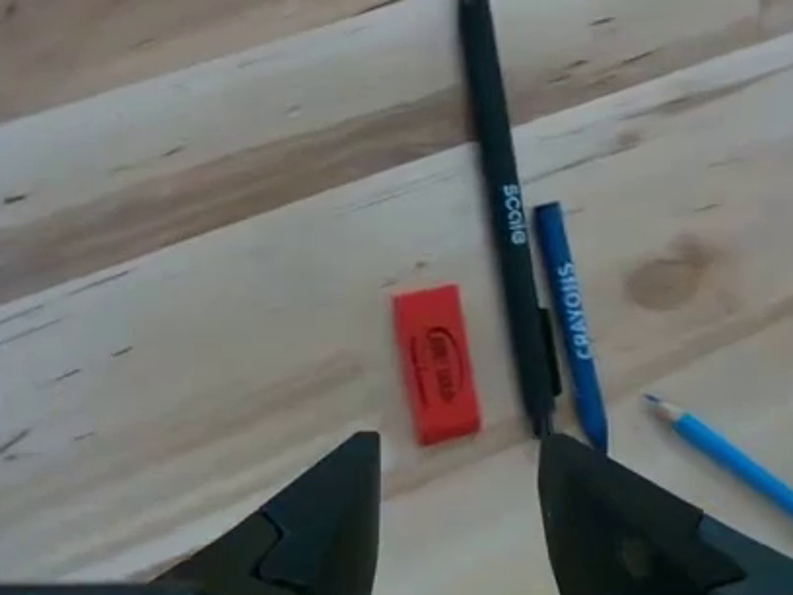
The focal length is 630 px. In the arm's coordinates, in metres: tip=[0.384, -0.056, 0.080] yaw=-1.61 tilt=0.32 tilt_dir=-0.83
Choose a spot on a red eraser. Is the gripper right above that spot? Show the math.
Red eraser: pixel (438, 364)
Where the gripper would land: (380, 382)
Offset right in the picture ≈ 0.018 m
Offset up in the picture ≈ 0.005 m
Picture right, in the arm's axes = (cos(yaw), sin(yaw)) = (cos(-1.61), sin(-1.61)) = (-0.039, -0.999)
Picture up, in the arm's axes = (-sin(yaw), cos(yaw)) = (0.999, -0.039)
Move = offset right · picture right + offset up · picture up = 0.018 · (-0.039, -0.999) + 0.005 · (0.999, -0.039) = (0.004, -0.018) m
New position = tip + move = (0.384, -0.056) + (0.004, -0.018) = (0.388, -0.074) m
Distance to move = √(0.004² + (-0.018)²) = 0.018 m
Lined up (within 0.02 m)? 0.018 < 0.02, so yes
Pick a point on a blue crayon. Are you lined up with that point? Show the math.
Blue crayon: pixel (568, 325)
Where the gripper would land: (380, 382)
Offset right in the picture ≈ 0.060 m
Offset up in the picture ≈ 0.016 m
Picture right, in the arm's axes = (cos(yaw), sin(yaw)) = (cos(-1.61), sin(-1.61)) = (-0.039, -0.999)
Picture up, in the arm's axes = (-sin(yaw), cos(yaw)) = (0.999, -0.039)
Move = offset right · picture right + offset up · picture up = 0.060 · (-0.039, -0.999) + 0.016 · (0.999, -0.039) = (0.014, -0.061) m
New position = tip + move = (0.384, -0.056) + (0.014, -0.061) = (0.398, -0.117) m
Distance to move = √(0.014² + (-0.061)²) = 0.063 m
Lined up (within 0.02 m)? 0.063 ≥ 0.02, so no
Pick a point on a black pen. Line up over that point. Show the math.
Black pen: pixel (494, 195)
Where the gripper would land: (380, 382)
Offset right in the picture ≈ 0.035 m
Offset up in the picture ≈ 0.057 m
Picture right, in the arm's axes = (cos(yaw), sin(yaw)) = (cos(-1.61), sin(-1.61)) = (-0.039, -0.999)
Picture up, in the arm's axes = (-sin(yaw), cos(yaw)) = (0.999, -0.039)
Move = offset right · picture right + offset up · picture up = 0.035 · (-0.039, -0.999) + 0.057 · (0.999, -0.039) = (0.056, -0.037) m
New position = tip + move = (0.384, -0.056) + (0.056, -0.037) = (0.440, -0.093) m
Distance to move = √(0.056² + (-0.037)²) = 0.067 m
Already lined up (within 0.02 m)? 0.067 ≥ 0.02, so no
